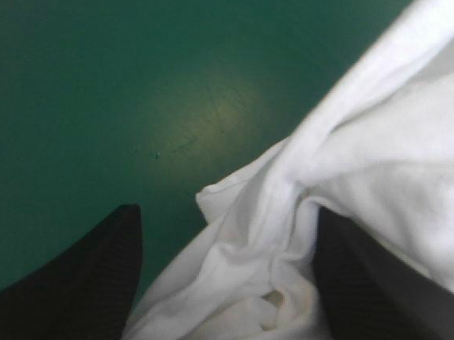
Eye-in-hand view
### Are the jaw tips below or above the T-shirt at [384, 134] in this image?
Below.

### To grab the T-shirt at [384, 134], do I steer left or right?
Right.

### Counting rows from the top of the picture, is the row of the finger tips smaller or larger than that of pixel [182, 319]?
Smaller.

